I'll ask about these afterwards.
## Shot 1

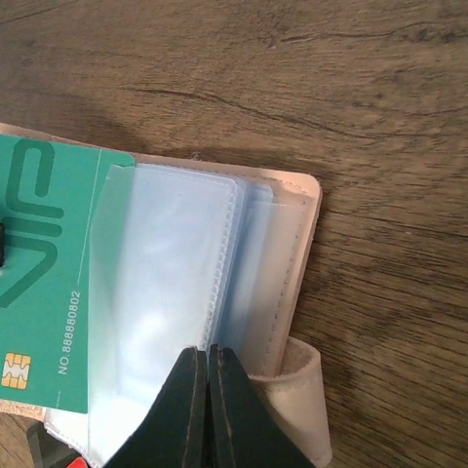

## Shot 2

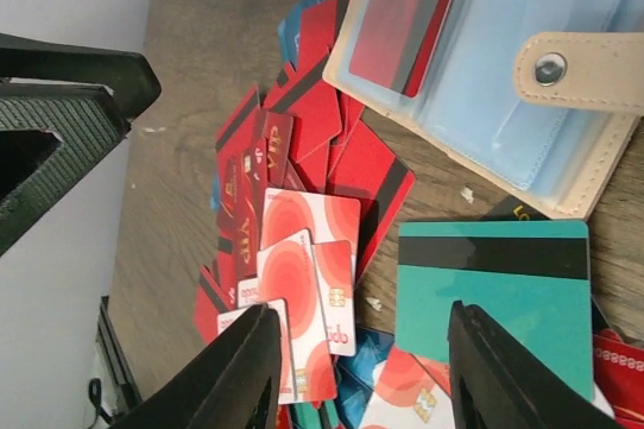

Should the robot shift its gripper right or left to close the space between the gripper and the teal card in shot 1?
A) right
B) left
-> B) left
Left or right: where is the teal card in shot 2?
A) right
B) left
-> A) right
